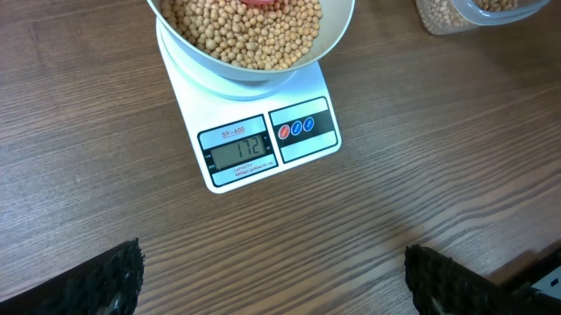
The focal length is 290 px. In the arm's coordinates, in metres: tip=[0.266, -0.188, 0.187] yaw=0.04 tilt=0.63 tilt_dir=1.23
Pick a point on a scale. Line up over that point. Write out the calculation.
Scale: at (301, 157)
Where the gripper would land: (228, 214)
Offset right in the picture ≈ 0.073 m
Offset up in the picture ≈ 0.059 m
Picture right, in the arm's axes = (cos(yaw), sin(yaw)) = (cos(0.04), sin(0.04)) = (0.999, 0.040)
Picture up, in the arm's axes = (-sin(yaw), cos(yaw)) = (-0.040, 0.999)
Move = offset right · picture right + offset up · picture up = 0.073 · (0.999, 0.040) + 0.059 · (-0.040, 0.999) = (0.071, 0.062) m
Goal = tip + move = (0.266, -0.188) + (0.071, 0.062) = (0.337, -0.126) m
Length of the move = √(0.071² + 0.062²) = 0.094 m
Lined up to begin with (within 0.02 m)? 0.094 ≥ 0.02, so no
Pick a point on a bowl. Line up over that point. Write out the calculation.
Bowl: at (337, 35)
Where the gripper would land: (228, 214)
Offset right in the picture ≈ 0.073 m
Offset up in the picture ≈ 0.147 m
Picture right, in the arm's axes = (cos(yaw), sin(yaw)) = (cos(0.04), sin(0.04)) = (0.999, 0.040)
Picture up, in the arm's axes = (-sin(yaw), cos(yaw)) = (-0.040, 0.999)
Move = offset right · picture right + offset up · picture up = 0.073 · (0.999, 0.040) + 0.147 · (-0.040, 0.999) = (0.067, 0.150) m
Goal = tip + move = (0.266, -0.188) + (0.067, 0.150) = (0.333, -0.038) m
Length of the move = √(0.067² + 0.150²) = 0.164 m
Lined up to begin with (within 0.02 m)? 0.164 ≥ 0.02, so no
